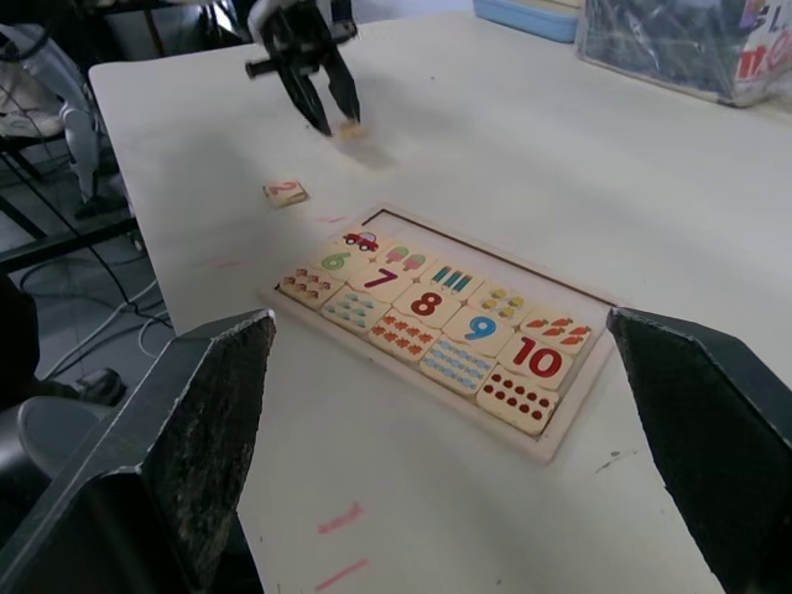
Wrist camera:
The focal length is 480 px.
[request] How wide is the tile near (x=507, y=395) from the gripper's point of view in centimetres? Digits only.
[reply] 3.5
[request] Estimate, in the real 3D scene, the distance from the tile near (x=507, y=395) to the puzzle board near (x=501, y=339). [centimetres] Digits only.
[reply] 3.7
